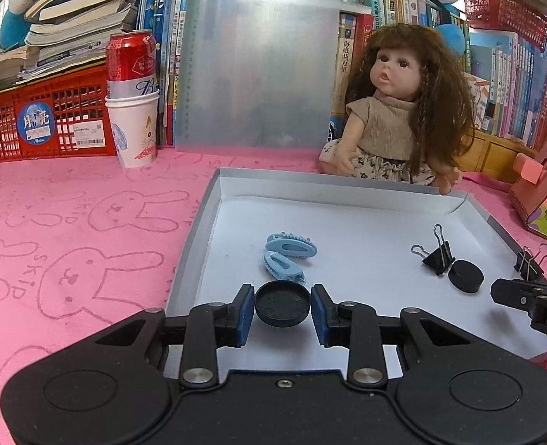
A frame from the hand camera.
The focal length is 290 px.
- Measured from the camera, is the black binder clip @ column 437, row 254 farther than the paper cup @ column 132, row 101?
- No.
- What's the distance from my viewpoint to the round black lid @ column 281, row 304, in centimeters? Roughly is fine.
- 17 cm.
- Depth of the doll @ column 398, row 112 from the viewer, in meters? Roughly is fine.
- 0.32 m.
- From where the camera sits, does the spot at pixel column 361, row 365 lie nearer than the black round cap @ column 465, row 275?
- Yes.
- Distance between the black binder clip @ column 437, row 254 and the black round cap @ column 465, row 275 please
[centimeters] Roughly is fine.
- 3 cm.
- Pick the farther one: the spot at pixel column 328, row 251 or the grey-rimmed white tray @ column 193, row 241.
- The spot at pixel column 328, row 251.
